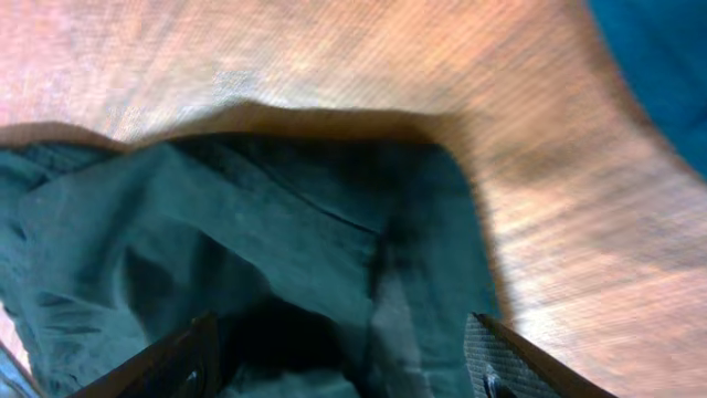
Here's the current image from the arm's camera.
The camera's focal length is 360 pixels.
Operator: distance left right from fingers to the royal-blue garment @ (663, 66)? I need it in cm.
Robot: Right: 7.6 cm
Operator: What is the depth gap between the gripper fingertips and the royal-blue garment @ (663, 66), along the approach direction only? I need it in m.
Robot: Approx. 0.020 m
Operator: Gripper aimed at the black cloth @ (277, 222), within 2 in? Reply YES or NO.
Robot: YES
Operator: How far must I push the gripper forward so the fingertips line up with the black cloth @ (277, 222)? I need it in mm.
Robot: Approx. 57 mm
